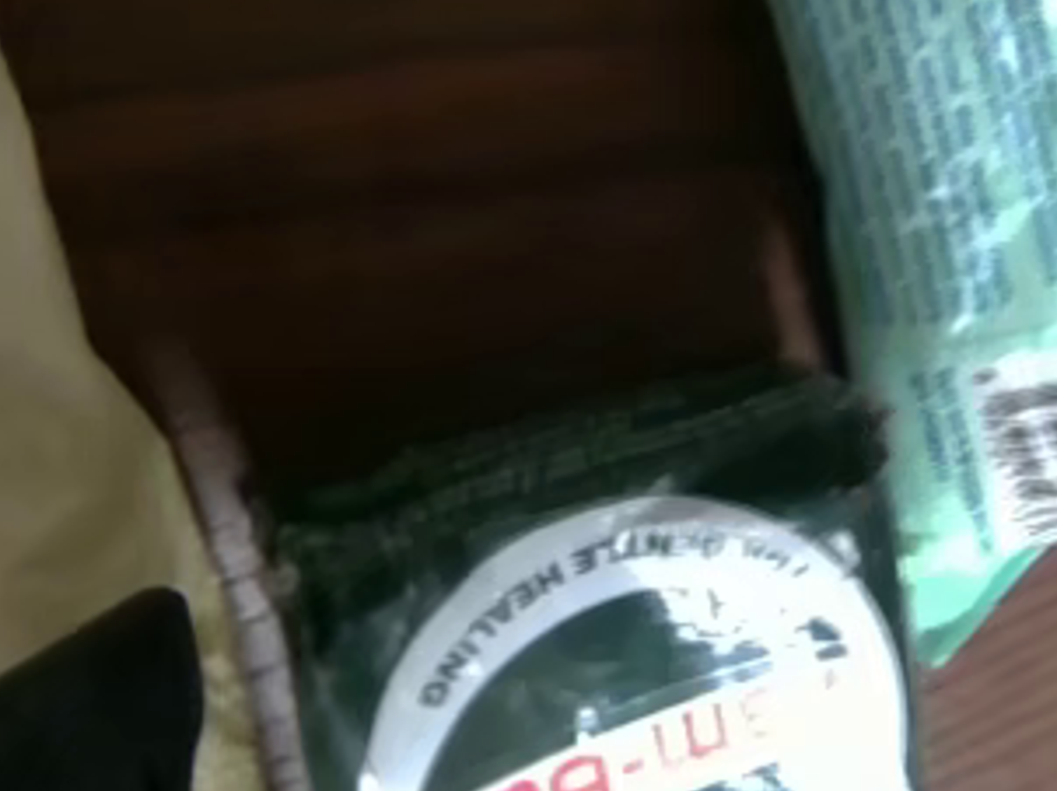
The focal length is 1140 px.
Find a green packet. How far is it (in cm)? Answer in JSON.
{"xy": [593, 600], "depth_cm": 10.5}
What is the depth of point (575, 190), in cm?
12.6
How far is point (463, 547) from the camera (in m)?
0.103
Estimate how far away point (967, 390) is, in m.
0.117
